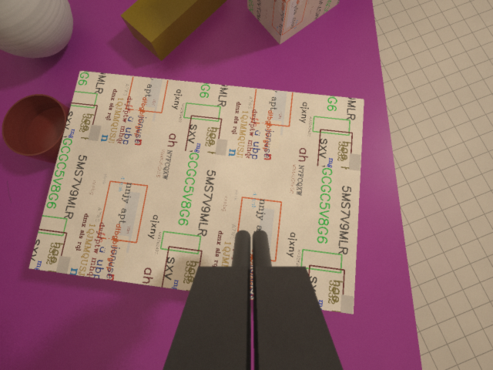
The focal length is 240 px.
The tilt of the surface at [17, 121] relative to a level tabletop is 89°.
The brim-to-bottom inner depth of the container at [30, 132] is 0.7 in.
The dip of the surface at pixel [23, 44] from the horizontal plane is 90°.
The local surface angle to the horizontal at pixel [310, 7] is 90°.
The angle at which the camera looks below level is 80°.
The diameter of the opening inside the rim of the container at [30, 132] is 1.7 in.
